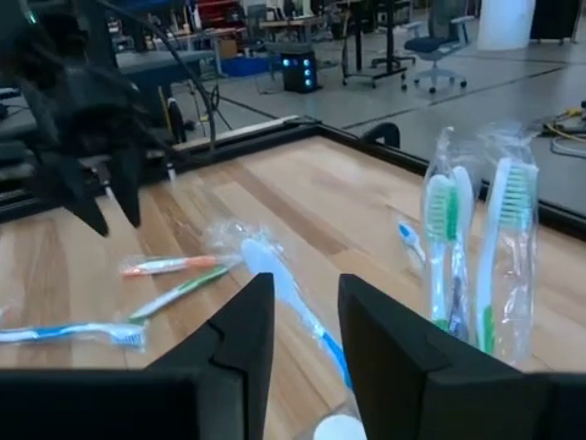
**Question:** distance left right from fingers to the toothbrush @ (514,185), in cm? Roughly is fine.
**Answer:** 9 centimeters to the right

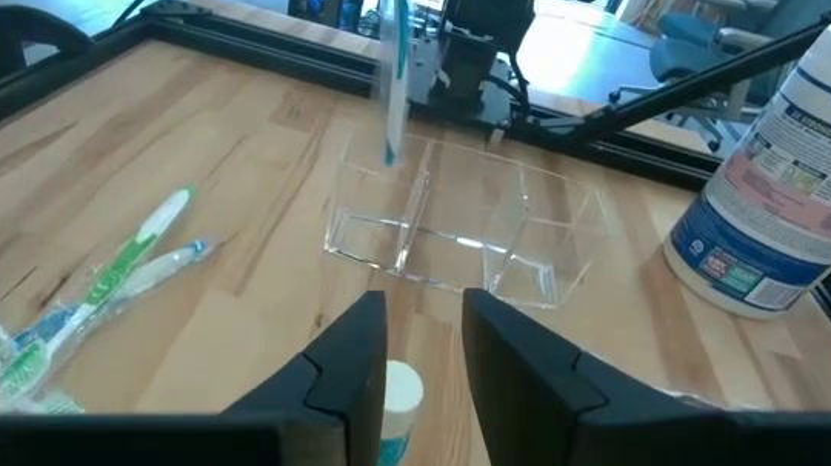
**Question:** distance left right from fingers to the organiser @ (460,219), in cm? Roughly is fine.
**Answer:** 6 centimeters to the right

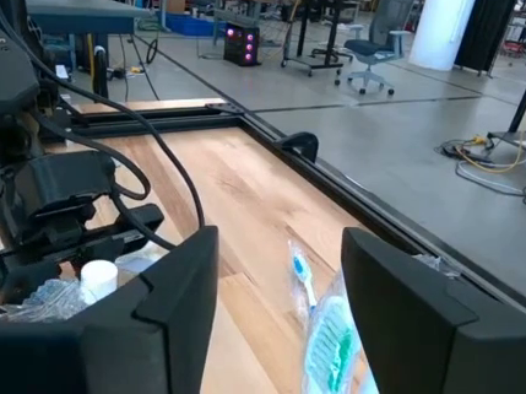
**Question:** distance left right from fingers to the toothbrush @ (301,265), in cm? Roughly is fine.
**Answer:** 5 centimeters to the right

